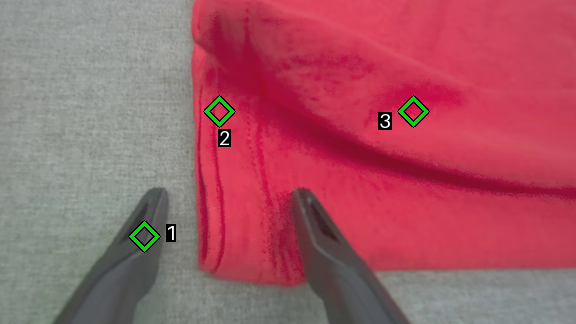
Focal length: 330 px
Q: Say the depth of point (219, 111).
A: about 0.117 m
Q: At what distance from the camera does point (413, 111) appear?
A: about 0.130 m
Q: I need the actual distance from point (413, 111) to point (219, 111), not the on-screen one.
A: about 0.072 m
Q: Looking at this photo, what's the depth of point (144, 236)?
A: about 0.079 m
